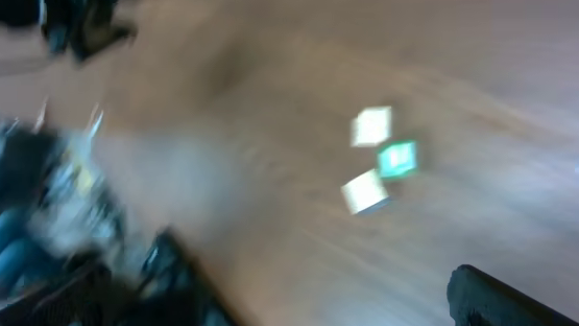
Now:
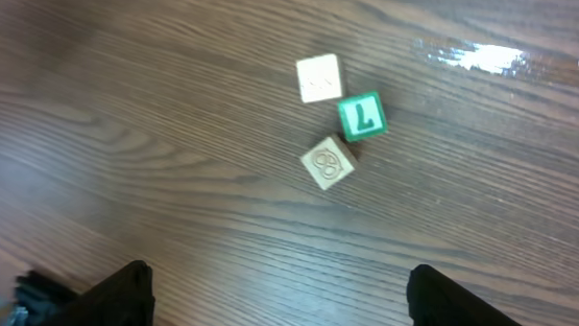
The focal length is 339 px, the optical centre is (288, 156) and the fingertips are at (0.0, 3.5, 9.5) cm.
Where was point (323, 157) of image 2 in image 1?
[361, 185]
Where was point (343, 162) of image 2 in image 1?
[375, 191]
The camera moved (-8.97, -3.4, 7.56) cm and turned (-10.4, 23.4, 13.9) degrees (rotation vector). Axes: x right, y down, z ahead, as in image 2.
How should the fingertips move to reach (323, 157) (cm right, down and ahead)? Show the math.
In image 1: (361, 185)
Lens distortion: small
Corrected for the turn = (361, 185) rotated by (10.4, -23.4, -13.9) degrees = (219, 122)
Parallax in x = 219 - 323 = -104 px
Pixels from centre = 219 - 288 = -69 px
Depth = (focal length * move right - pixels from centre * move ahead) / parallax = (339 * (-8.97) - (-69) * 7.56) / (-104) = (-3040.83 - (-521.64)) / (-104) = -2519.19 / (-104) = 24.2 cm
Right of the camera = (x - centre x) * depth / focal length = (323 - 288) * 24.2 / 339 = 2.5 cm
Down from the camera = (y - centre y) * depth / focal length = (157 - 156) * 24.2 / 339 = 0.1 cm
Offset = (right, down, depth) - fingertips = (2.5, 0.1, 24.2) - (0.0, 3.5, 9.5) = (2.5, -3.4, 14.7) cm
Would closing now pinch that exact spot? no
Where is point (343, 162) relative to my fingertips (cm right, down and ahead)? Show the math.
In image 1: (375, 191)
Lens distortion: small
Corrected for the turn = (375, 191) rotated by (10.4, -23.4, -13.9) degrees = (233, 124)
Parallax in x = 233 - 343 = -110 px
Pixels from centre = 233 - 288 = -55 px
Depth = (focal length * move right - pixels from centre * move ahead) / parallax = (339 * (-8.97) - (-55) * 7.56) / (-110) = (-3040.83 - (-415.8)) / (-110) = -2625.03 / (-110) = 23.9 cm
Right of the camera = (x - centre x) * depth / focal length = (343 - 288) * 23.9 / 339 = 3.9 cm
Down from the camera = (y - centre y) * depth / focal length = (162 - 156) * 23.9 / 339 = 0.4 cm
Offset = (right, down, depth) - fingertips = (3.9, 0.4, 23.9) - (0.0, 3.5, 9.5) = (3.9, -3.1, 14.4) cm
Would closing now pinch that exact spot? no
